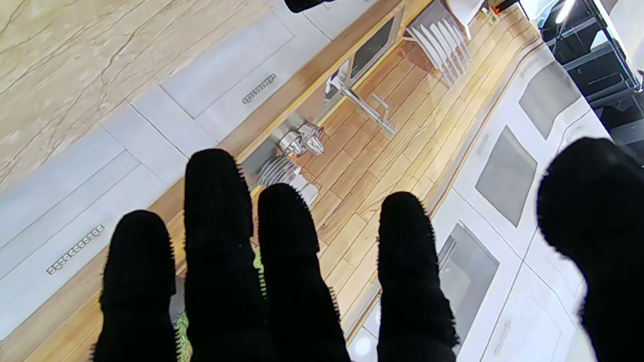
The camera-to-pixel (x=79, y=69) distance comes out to 33.4 centimetres.
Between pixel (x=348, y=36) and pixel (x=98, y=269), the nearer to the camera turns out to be pixel (x=98, y=269).
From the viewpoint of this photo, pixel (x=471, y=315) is 65.1 centimetres away.
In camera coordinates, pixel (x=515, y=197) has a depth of 80.5 centimetres.
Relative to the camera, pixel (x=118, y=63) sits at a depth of 38.9 centimetres.
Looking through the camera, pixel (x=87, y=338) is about 44.1 centimetres away.
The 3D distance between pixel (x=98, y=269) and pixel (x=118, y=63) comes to 25.0 centimetres.
